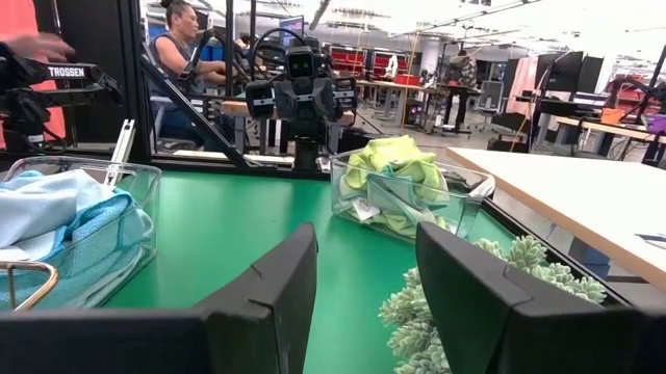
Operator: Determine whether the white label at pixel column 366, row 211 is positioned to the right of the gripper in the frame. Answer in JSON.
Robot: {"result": true}
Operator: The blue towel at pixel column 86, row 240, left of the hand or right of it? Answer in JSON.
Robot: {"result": "left"}
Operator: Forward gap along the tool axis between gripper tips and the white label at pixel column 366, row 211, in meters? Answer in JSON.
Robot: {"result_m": 0.404}
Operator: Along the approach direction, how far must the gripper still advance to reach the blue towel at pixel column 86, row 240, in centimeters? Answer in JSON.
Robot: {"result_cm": 16.6}
